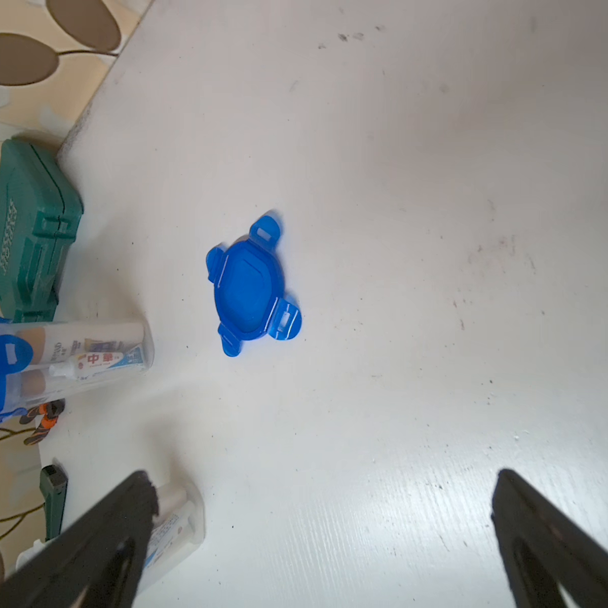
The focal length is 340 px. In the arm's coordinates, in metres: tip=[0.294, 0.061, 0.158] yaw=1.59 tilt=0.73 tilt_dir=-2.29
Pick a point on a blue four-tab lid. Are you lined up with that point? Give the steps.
Blue four-tab lid: at (253, 307)
Spot straight below the gripper: (448, 380)
Error right in the image ≈ -0.165 m
Error up in the image ≈ 0.042 m
Image right, in the arm's axes = (cos(yaw), sin(yaw)) = (cos(1.59), sin(1.59)) = (-0.019, 1.000)
Image up, in the arm's axes = (-sin(yaw), cos(yaw)) = (-1.000, -0.019)
Move = error right * image right + error up * image up = -0.165 * (-0.019, 1.000) + 0.042 * (-1.000, -0.019) = (-0.039, -0.166) m
New position = tip + move = (0.294, 0.061) + (-0.039, -0.166) = (0.255, -0.105) m
Distance to move = sqrt((-0.039)^2 + (-0.166)^2) = 0.171 m
Lined up (within 0.02 m)? 0.171 >= 0.02, so no
